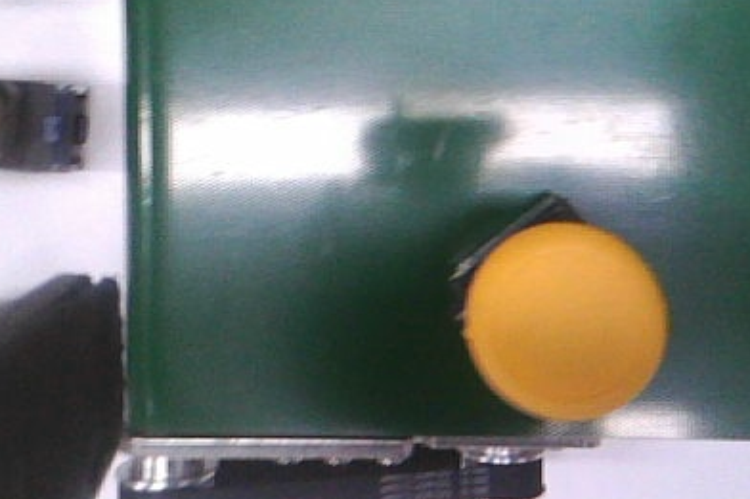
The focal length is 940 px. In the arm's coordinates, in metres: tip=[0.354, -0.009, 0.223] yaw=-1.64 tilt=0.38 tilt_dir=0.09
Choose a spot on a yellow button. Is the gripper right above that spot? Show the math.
Yellow button: pixel (567, 308)
Where the gripper would land: (469, 311)
Gap right in the picture ≈ 0.017 m
Gap up in the picture ≈ 0.002 m
Picture right, in the arm's axes = (cos(yaw), sin(yaw)) = (cos(-1.64), sin(-1.64)) = (-0.069, -0.998)
Picture up, in the arm's axes = (-sin(yaw), cos(yaw)) = (0.998, -0.069)
Move = gap right · picture right + gap up · picture up = 0.017 · (-0.069, -0.998) + 0.002 · (0.998, -0.069) = (0.001, -0.017) m
Goal = tip + move = (0.354, -0.009) + (0.001, -0.017) = (0.355, -0.026) m
Distance to move = √(0.001² + (-0.017)²) = 0.017 m
Lined up (within 0.02 m)? 0.017 < 0.02, so yes
